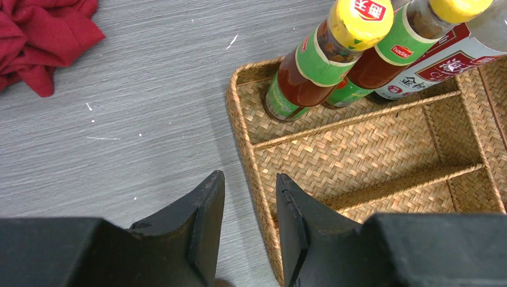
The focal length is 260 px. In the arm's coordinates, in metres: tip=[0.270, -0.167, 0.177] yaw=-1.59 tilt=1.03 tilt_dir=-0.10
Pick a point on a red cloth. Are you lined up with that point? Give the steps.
Red cloth: at (49, 32)
Spot straight below the gripper: (234, 180)
Error right in the image ≈ -0.190 m
Error up in the image ≈ 0.147 m
Image right, in the arm's axes = (cos(yaw), sin(yaw)) = (cos(-1.59), sin(-1.59)) = (-0.019, -1.000)
Image up, in the arm's axes = (-sin(yaw), cos(yaw)) = (1.000, -0.019)
Move = error right × image right + error up × image up = -0.190 × (-0.019, -1.000) + 0.147 × (1.000, -0.019) = (0.151, 0.187) m
Goal = tip + move = (0.270, -0.167) + (0.151, 0.187) = (0.421, 0.020) m
Distance to move = √(0.151² + 0.187²) = 0.240 m
Lined up (within 0.02 m)? 0.240 ≥ 0.02, so no
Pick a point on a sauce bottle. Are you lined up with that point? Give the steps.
Sauce bottle: at (315, 66)
Spot straight below the gripper: (234, 180)
Error right in the image ≈ 0.047 m
Error up in the image ≈ 0.075 m
Image right, in the arm's axes = (cos(yaw), sin(yaw)) = (cos(-1.59), sin(-1.59)) = (-0.019, -1.000)
Image up, in the arm's axes = (-sin(yaw), cos(yaw)) = (1.000, -0.019)
Move = error right × image right + error up × image up = 0.047 × (-0.019, -1.000) + 0.075 × (1.000, -0.019) = (0.074, -0.048) m
Goal = tip + move = (0.270, -0.167) + (0.074, -0.048) = (0.344, -0.215) m
Distance to move = √(0.074² + (-0.048)²) = 0.088 m
Lined up (within 0.02 m)? 0.088 ≥ 0.02, so no
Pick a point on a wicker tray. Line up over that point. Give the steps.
Wicker tray: at (391, 158)
Spot straight below the gripper: (234, 180)
Error right in the image ≈ 0.203 m
Error up in the image ≈ 0.028 m
Image right, in the arm's axes = (cos(yaw), sin(yaw)) = (cos(-1.59), sin(-1.59)) = (-0.019, -1.000)
Image up, in the arm's axes = (-sin(yaw), cos(yaw)) = (1.000, -0.019)
Move = error right × image right + error up × image up = 0.203 × (-0.019, -1.000) + 0.028 × (1.000, -0.019) = (0.024, -0.204) m
Goal = tip + move = (0.270, -0.167) + (0.024, -0.204) = (0.294, -0.371) m
Distance to move = √(0.024² + (-0.204)²) = 0.205 m
Lined up already (within 0.02 m)? 0.205 ≥ 0.02, so no
